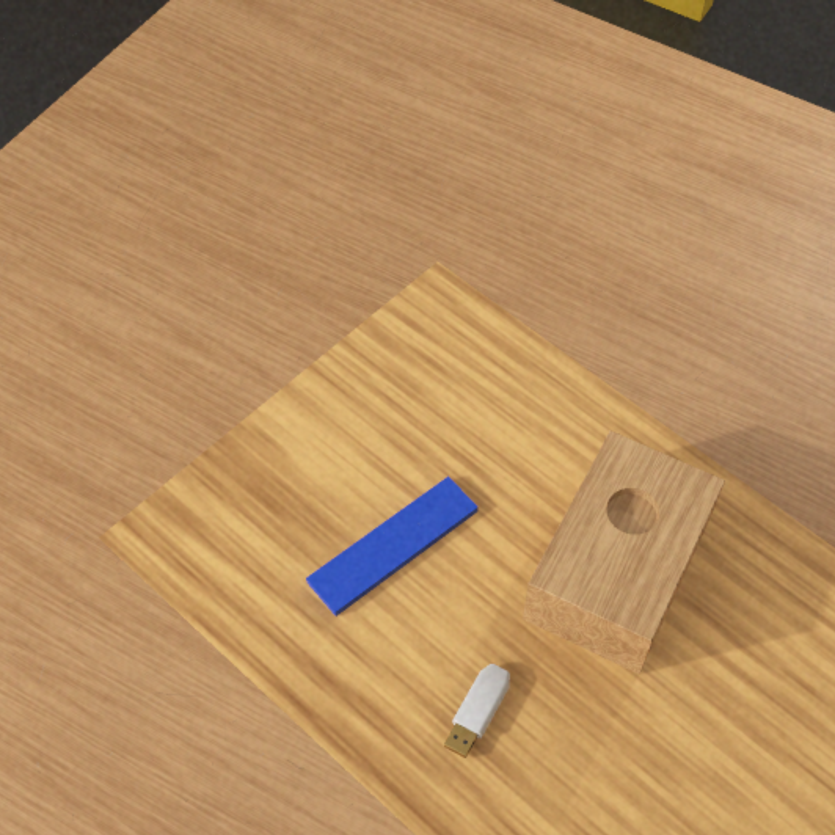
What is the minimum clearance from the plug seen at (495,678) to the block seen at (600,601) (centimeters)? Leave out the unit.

3

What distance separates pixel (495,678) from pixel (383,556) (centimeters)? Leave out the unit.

9

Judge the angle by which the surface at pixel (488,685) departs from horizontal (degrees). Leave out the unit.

0

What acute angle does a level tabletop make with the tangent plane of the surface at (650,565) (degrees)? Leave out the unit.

0

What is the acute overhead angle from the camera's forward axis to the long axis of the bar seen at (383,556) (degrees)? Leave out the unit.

52

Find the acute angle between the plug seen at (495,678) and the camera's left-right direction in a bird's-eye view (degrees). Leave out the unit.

60

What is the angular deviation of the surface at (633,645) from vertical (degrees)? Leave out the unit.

0

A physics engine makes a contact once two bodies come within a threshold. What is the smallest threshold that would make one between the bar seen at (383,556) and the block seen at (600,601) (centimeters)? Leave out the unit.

5

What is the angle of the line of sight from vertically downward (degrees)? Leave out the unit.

33

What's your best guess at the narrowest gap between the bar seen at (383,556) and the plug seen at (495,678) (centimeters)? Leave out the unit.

7

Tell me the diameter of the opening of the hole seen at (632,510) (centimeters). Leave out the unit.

3

